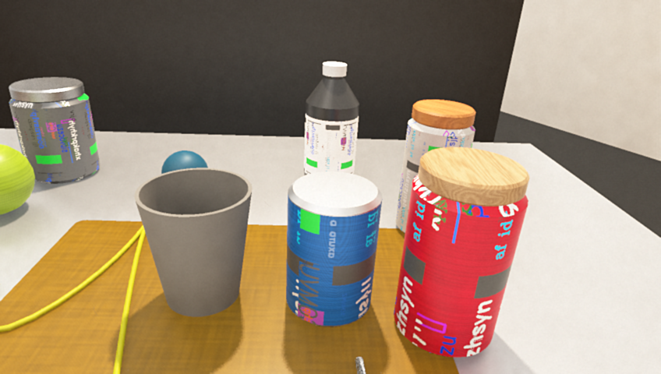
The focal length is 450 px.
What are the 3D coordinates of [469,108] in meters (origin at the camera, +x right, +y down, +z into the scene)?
(0.142, -0.080, 0.461)

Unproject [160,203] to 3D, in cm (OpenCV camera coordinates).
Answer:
(-14.3, 1.4, 37.8)

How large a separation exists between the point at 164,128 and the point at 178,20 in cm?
22.3

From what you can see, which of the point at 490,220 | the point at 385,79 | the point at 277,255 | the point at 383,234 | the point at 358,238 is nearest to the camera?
the point at 490,220

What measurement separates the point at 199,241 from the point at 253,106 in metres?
0.650

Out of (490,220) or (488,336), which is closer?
(490,220)

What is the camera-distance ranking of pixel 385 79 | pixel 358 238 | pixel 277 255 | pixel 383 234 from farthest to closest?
pixel 385 79 → pixel 383 234 → pixel 277 255 → pixel 358 238

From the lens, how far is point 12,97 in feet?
1.764

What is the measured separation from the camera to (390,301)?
0.401 meters

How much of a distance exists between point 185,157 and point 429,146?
0.947 feet

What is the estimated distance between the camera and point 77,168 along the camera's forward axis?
58.0cm

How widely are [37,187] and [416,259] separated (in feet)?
1.635

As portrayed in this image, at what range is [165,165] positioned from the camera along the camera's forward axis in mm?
540

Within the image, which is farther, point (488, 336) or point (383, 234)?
point (383, 234)

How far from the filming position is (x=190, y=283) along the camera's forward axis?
349 mm

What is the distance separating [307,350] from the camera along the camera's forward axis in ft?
1.127

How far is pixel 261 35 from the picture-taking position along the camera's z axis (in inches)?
34.77

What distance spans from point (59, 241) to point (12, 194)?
0.264ft

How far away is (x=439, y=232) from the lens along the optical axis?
302mm

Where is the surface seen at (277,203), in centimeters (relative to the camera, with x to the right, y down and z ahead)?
(-6.7, 2.1, 56.1)

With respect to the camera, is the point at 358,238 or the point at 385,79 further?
the point at 385,79

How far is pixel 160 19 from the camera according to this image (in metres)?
0.859

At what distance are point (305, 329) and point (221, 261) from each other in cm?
8.7
